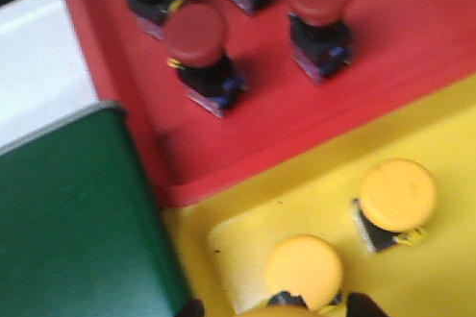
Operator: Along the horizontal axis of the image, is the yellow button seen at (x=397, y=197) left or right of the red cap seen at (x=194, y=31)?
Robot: right
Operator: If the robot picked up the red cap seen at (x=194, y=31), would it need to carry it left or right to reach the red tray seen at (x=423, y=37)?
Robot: right
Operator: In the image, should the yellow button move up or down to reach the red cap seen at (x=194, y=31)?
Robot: up
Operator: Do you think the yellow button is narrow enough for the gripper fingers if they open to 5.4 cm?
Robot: yes
